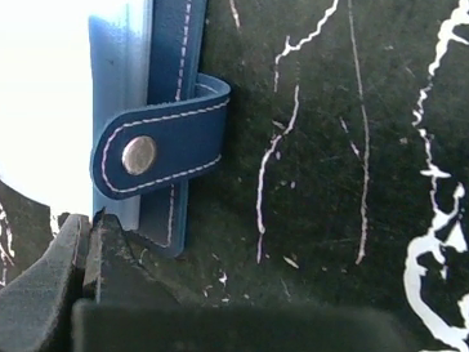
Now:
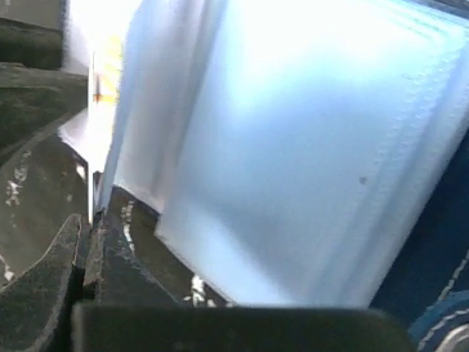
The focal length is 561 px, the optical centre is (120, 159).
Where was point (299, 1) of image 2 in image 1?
out of view
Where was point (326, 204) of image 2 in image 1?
[94, 103]
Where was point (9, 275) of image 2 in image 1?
out of view
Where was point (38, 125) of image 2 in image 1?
out of view
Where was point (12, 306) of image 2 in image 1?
on the gripper
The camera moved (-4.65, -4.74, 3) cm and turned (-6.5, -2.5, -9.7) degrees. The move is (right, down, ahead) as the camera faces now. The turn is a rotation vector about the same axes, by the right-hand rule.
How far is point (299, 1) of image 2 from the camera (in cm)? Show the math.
In image 1: out of view, so can't triangulate
Estimated depth ≈ 13.1 cm
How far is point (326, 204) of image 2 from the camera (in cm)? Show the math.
In image 1: (94, 103)
Lens distortion: small
Without the rotation = (94, 103) rotated by (6.5, 2.5, 9.7) degrees = (134, 36)
Disparity in x = 134 − 326 = -192 px
Pixels from centre = 134 − 120 = 14 px
Depth = (focal length × move right − pixels from centre × move ahead) ÷ disparity = (561 × (-4.65) − 14 × 3) ÷ (-192) = (-2608.65 − 42) ÷ (-192) = -2650.65 ÷ (-192) = 13.8 cm
